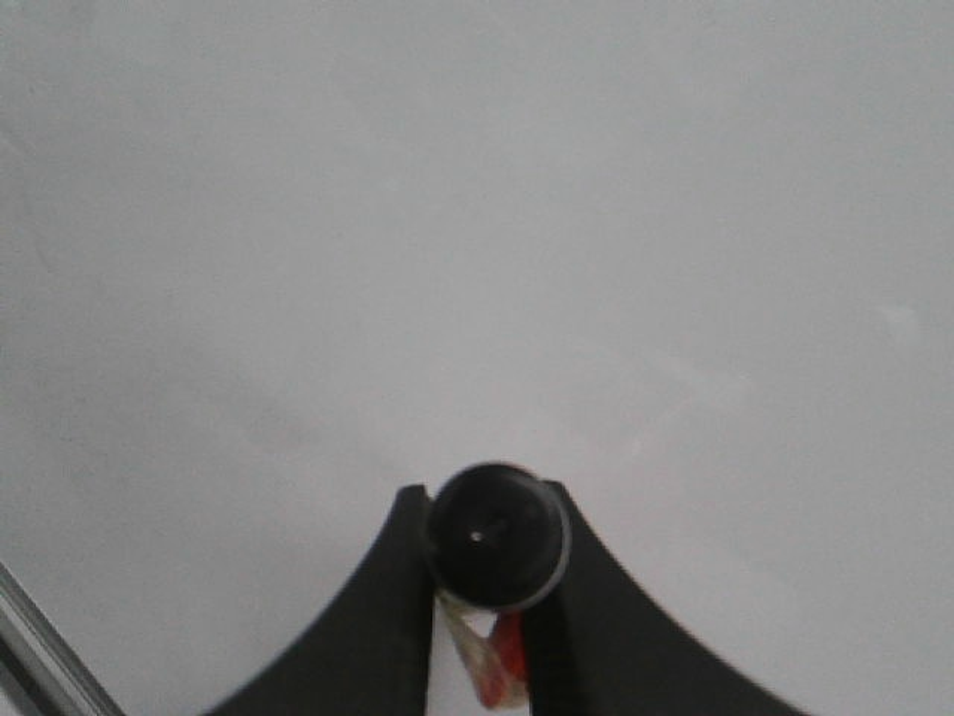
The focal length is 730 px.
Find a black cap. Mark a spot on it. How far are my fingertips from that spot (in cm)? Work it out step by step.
Where the fingertips would meet: pixel (487, 540), depth ≈ 11.7 cm
Black cap: pixel (498, 528), depth ≈ 7.7 cm
Ahead = object depth − fingertip depth = 7.7 − 11.7 = -4.0 cm
Right of the fingertips ≈ 0.1 cm
Down from the fingertips ≈ -1.2 cm
Total distance = √(ahead² + right² + down²) = √((-4.0)² + 0.1² + (-1.2)²) = 4.2 cm
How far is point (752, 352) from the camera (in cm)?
19.0
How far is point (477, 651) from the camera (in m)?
0.14
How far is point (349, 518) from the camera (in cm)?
22.1
